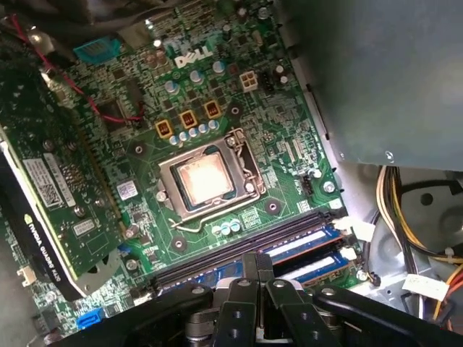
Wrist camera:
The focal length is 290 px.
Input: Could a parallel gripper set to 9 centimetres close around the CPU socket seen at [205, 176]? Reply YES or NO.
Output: YES
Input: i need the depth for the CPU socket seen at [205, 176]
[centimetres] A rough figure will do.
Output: Maybe 20 centimetres.
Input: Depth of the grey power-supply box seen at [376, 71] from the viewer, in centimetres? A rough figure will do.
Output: I'd say 13 centimetres.
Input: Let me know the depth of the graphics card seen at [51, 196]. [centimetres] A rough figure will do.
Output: Looks like 15 centimetres.
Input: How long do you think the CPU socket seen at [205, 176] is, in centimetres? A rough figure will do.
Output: It measures roughly 7 centimetres.
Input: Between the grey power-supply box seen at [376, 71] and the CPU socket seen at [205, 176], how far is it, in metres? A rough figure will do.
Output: Somewhere around 0.12 metres.
